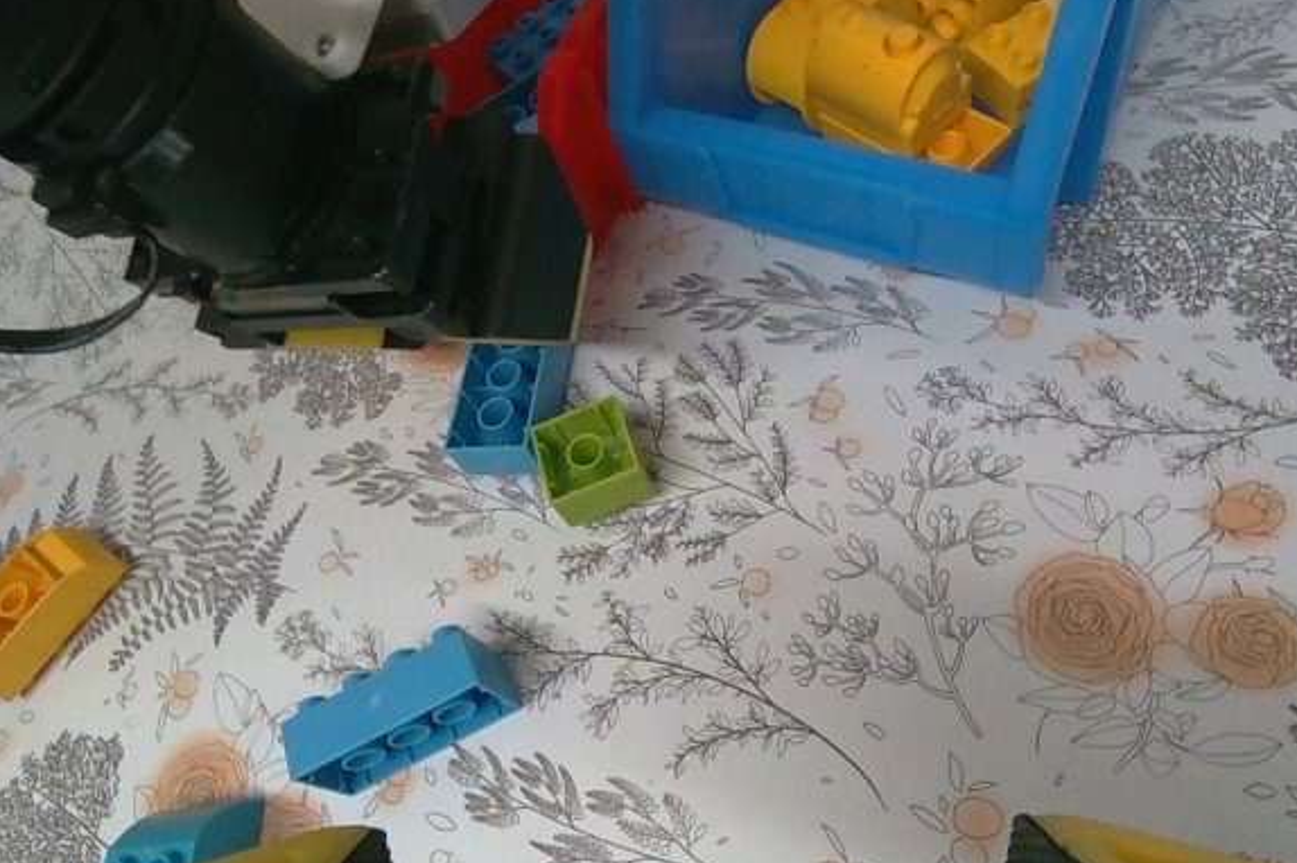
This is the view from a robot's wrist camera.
1. Actual length of the blue brick at (394, 717), please. Use inches.
2.7 in
2. The blue brick at (394, 717) is how far from the camera (inches)?
10.1 in
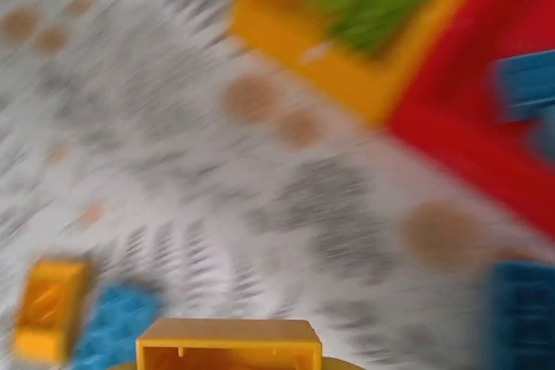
3. Actual length of the thin yellow-orange lego at (51, 311), please. Use inches.
2.3 in
4. The thin yellow-orange lego at (51, 311) is how far from the camera (inches)?
10.1 in
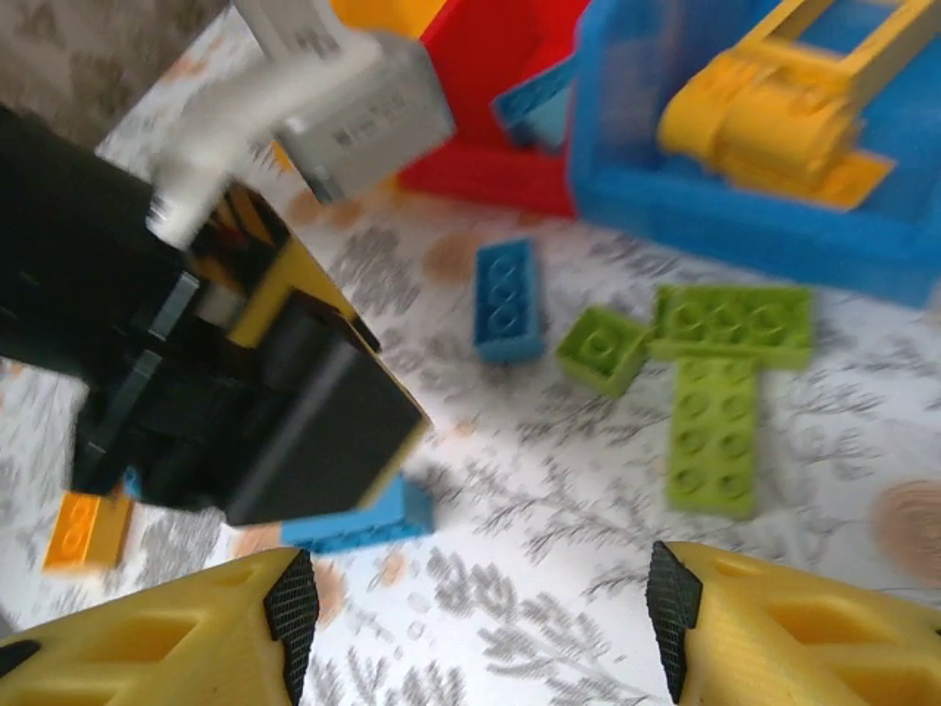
5. The blue brick at (507, 316) is how far from the camera (inches)?
11.5 in
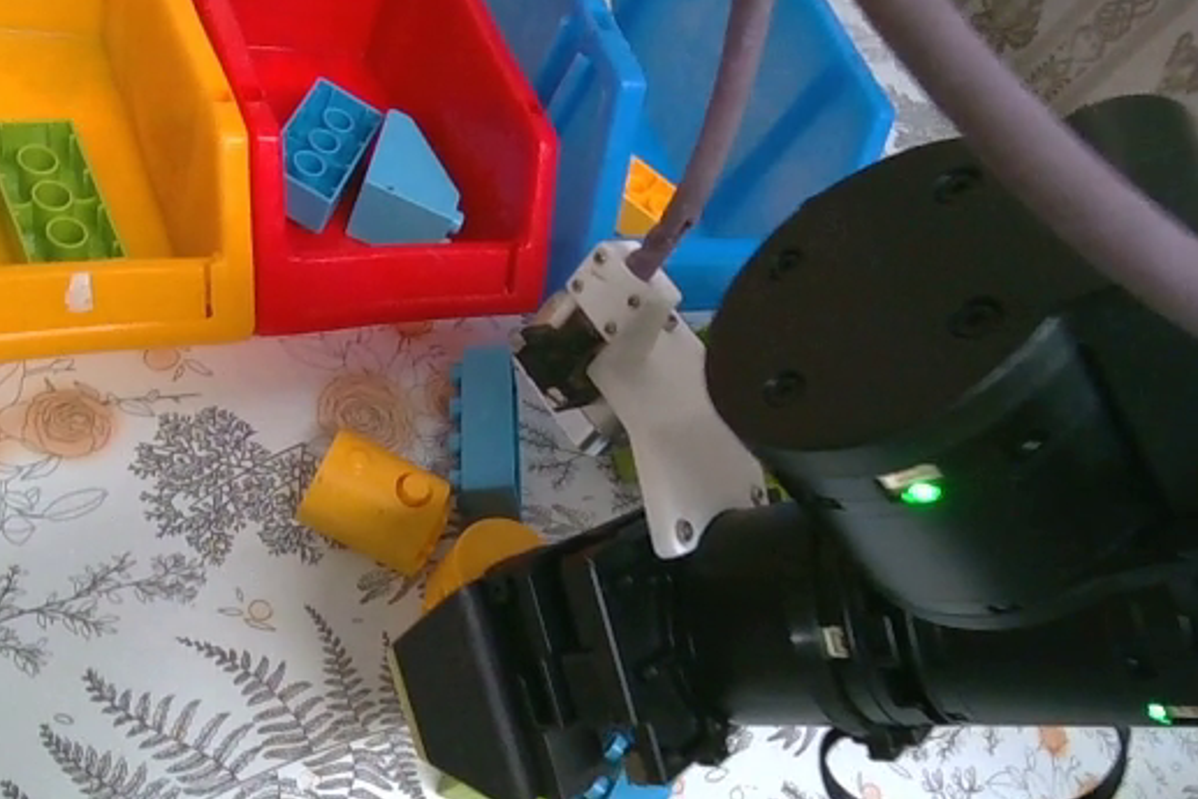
6. The yellow cylinder at (371, 501) is how far from the camera (inches)?
12.0 in
